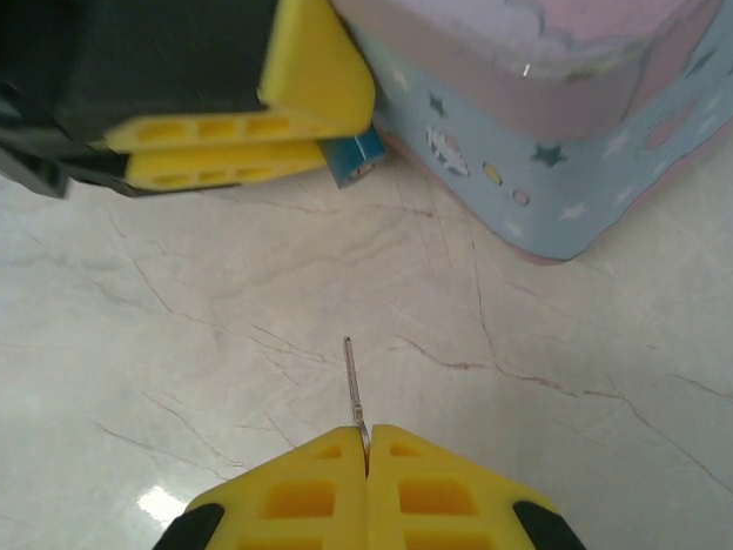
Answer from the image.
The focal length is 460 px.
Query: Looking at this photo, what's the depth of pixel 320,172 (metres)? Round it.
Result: 0.18 m.
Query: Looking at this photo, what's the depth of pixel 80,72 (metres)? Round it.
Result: 0.08 m.
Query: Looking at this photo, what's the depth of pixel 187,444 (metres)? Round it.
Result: 0.16 m.
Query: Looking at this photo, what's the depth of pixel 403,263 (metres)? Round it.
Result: 0.16 m.
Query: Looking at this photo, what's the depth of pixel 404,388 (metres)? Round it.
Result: 0.15 m.
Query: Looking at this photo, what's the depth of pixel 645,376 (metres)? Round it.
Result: 0.13 m.
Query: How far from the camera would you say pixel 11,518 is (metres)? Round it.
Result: 0.17 m.
